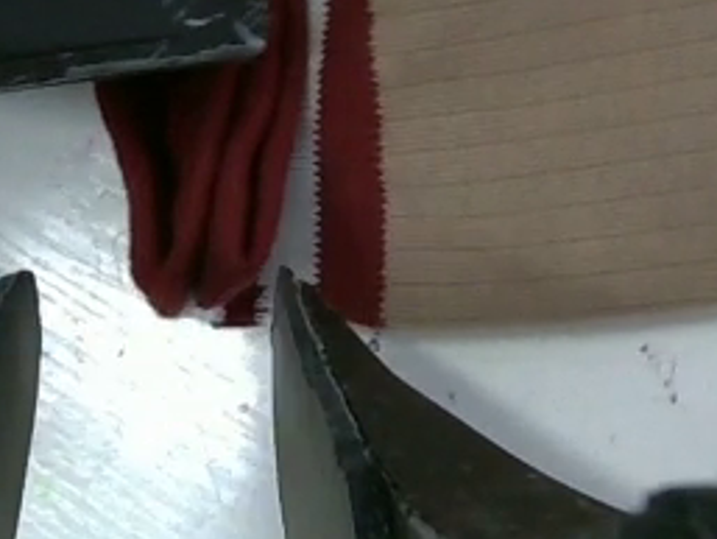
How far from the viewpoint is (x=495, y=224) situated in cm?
18.1

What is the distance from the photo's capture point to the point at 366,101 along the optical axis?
182 millimetres

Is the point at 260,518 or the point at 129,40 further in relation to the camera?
the point at 260,518

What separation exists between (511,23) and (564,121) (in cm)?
1.8

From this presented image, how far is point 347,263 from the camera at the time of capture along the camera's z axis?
18.5cm

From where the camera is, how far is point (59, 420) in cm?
20.0

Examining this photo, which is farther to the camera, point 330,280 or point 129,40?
point 330,280

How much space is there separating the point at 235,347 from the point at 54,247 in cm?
3.9

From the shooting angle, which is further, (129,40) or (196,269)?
(196,269)

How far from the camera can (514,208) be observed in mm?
180

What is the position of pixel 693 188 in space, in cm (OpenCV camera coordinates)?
(5.0, -1.3, 17.5)

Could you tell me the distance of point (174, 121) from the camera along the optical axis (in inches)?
7.03

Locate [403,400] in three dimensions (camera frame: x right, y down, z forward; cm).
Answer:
(0.4, 1.2, 10.3)

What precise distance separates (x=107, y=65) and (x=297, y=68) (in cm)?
4.2

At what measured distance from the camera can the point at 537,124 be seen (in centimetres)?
17.8

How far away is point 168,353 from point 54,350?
0.89 inches

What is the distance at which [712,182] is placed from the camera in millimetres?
174

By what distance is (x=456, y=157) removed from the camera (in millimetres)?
181

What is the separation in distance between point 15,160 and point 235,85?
51mm

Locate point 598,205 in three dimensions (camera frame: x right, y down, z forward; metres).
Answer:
(0.037, -0.010, 0.178)
